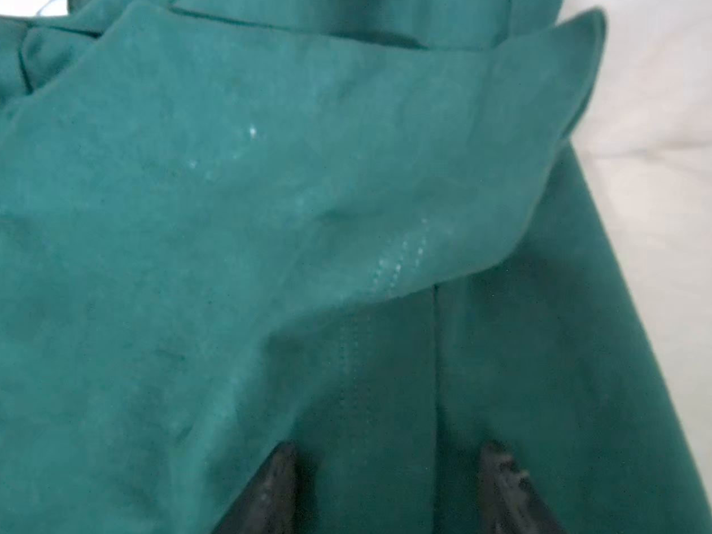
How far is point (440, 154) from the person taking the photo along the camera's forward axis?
103mm

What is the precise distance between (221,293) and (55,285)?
5.5 cm

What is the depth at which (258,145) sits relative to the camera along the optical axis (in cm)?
11.8

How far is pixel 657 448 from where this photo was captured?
79 mm

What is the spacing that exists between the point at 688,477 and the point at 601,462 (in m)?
0.019

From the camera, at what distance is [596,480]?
0.081 metres

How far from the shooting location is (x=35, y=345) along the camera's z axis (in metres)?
0.120

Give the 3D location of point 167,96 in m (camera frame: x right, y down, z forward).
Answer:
(-0.062, -0.053, 0.131)

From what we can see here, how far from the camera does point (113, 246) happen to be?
4.86 inches

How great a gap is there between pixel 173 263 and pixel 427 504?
0.304ft

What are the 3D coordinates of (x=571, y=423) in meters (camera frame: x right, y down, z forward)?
(0.050, 0.034, 0.085)

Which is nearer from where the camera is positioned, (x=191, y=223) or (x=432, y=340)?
(x=432, y=340)

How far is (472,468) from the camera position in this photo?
89 millimetres

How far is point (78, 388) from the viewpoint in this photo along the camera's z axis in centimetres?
11.4

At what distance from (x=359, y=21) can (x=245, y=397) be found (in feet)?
0.359

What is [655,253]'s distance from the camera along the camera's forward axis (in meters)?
0.094

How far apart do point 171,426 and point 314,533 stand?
0.149 ft

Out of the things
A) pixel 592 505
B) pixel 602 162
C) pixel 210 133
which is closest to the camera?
pixel 592 505

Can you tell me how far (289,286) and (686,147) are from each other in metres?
0.115

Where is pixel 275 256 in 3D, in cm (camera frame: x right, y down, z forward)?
(-2.2, -0.3, 11.0)

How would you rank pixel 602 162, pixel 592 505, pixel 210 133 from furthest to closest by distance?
pixel 210 133 > pixel 602 162 > pixel 592 505

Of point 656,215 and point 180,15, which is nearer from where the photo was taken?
point 656,215

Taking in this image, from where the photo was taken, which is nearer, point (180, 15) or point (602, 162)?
point (602, 162)
